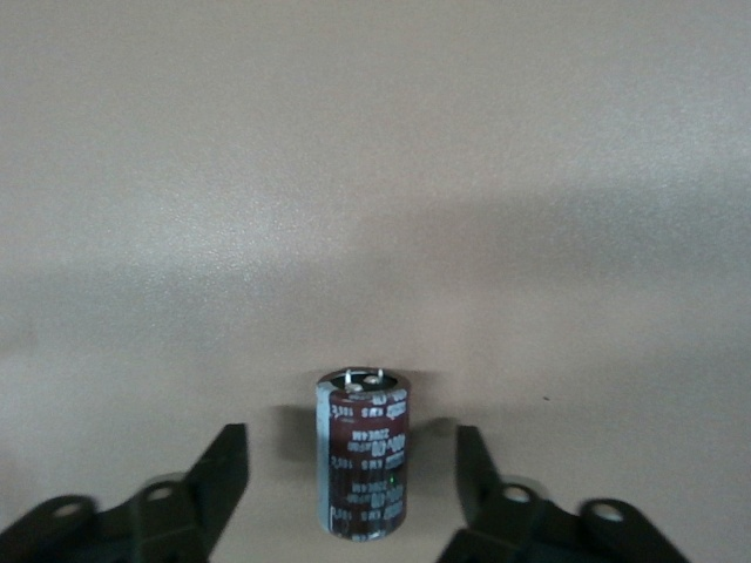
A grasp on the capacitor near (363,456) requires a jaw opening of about 2.7 centimeters.
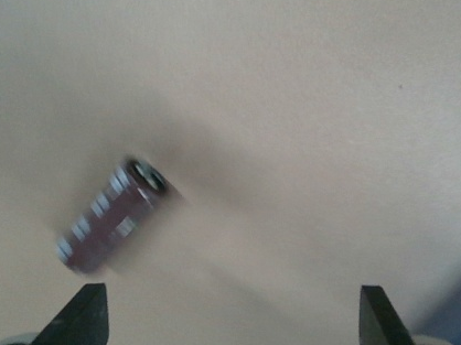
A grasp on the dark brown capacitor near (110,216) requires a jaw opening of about 2.6 centimeters.
